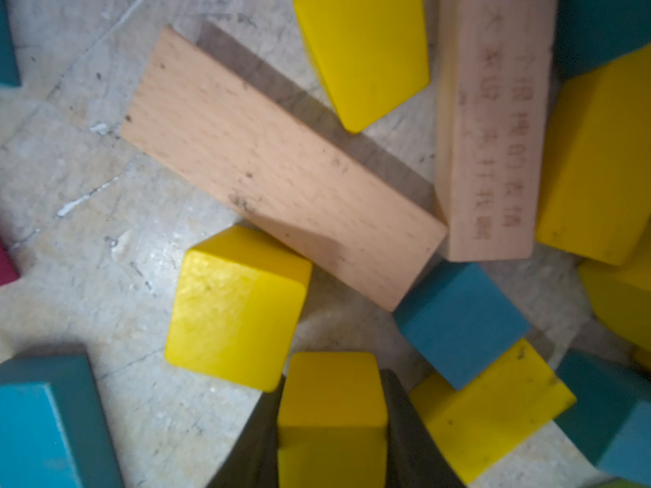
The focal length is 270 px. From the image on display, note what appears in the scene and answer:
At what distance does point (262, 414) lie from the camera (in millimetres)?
75

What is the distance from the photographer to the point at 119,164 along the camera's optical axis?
89mm

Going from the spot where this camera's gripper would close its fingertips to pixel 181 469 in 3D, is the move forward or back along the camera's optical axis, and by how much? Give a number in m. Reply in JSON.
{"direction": "forward", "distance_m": 0.018}

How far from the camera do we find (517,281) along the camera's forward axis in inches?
3.77

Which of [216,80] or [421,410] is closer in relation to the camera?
[216,80]

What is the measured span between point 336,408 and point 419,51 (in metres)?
0.093

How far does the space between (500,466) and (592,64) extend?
0.138 m

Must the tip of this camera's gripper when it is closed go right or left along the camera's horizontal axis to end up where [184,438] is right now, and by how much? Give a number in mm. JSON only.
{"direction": "left", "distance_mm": 58}

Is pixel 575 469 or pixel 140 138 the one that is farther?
pixel 575 469

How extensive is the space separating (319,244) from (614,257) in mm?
87

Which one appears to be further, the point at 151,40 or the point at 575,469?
the point at 575,469

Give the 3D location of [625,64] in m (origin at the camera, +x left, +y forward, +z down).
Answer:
(-0.077, 0.068, -0.043)

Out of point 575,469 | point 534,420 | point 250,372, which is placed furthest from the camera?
point 575,469

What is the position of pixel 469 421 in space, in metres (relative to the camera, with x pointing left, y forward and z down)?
(-0.048, 0.091, 0.055)

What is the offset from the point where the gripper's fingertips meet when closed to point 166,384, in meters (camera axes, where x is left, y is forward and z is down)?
(0.063, 0.010, 0.000)

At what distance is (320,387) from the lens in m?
0.083

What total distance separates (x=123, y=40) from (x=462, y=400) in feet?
0.484

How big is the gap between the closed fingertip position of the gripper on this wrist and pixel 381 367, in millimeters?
21

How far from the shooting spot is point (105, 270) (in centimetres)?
9.6

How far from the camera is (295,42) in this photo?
0.081 metres

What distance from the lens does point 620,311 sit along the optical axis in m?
0.085

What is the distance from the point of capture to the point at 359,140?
0.086 metres

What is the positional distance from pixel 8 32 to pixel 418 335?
0.479 feet

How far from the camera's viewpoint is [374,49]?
68 mm

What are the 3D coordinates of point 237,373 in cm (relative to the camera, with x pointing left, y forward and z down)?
(2.2, 6.9, 3.0)

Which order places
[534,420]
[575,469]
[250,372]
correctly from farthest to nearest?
1. [575,469]
2. [534,420]
3. [250,372]

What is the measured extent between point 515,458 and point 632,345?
6.1cm
